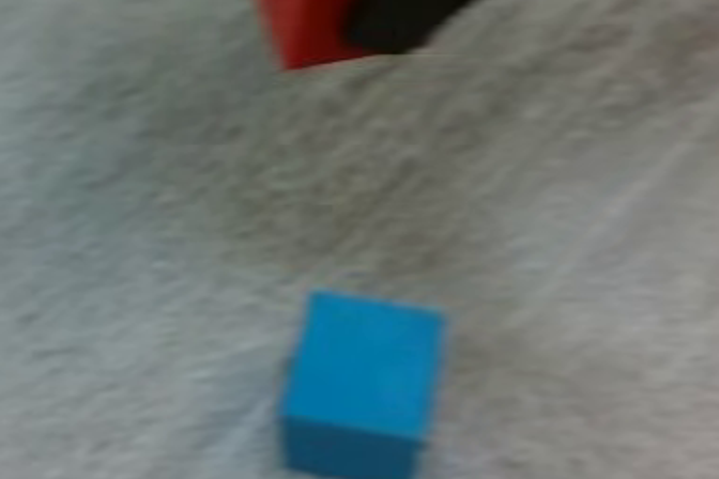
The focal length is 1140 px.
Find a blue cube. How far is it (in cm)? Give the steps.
Location: (357, 408)
Edge pixels: (289, 377), (432, 403)
Size in the image = √((432 - 289)² + (403 - 377)²) = 145 px
Physical size ≈ 3.6 cm
Depth = focal length × physical size / size in the image = 1140 × 3.6 / 145 = 28.3 cm
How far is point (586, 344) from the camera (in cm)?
34.0
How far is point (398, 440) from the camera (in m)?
0.286
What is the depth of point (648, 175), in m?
0.371
